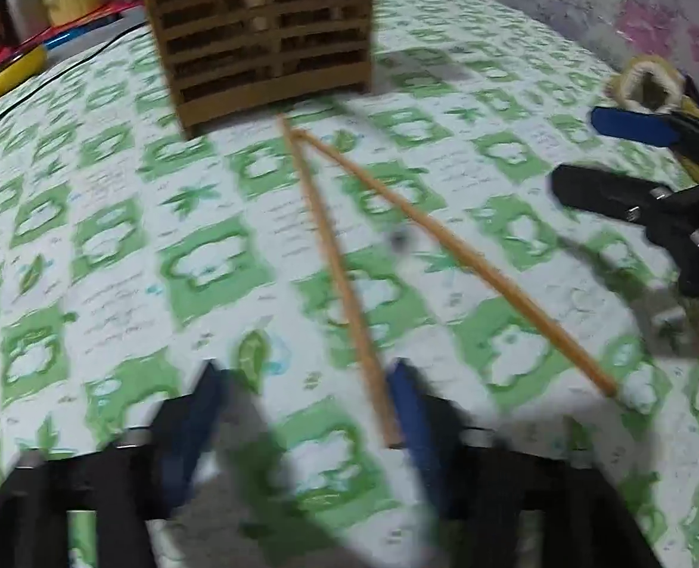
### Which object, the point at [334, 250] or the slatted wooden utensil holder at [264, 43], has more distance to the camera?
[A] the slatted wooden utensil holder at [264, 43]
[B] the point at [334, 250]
A

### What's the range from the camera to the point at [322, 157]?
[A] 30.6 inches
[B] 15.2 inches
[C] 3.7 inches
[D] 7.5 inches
D

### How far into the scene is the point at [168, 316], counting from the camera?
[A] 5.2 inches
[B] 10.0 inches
A

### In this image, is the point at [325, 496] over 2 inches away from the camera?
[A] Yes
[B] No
A

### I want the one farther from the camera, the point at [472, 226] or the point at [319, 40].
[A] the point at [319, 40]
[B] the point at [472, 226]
A

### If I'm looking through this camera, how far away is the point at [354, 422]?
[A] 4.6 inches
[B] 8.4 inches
A

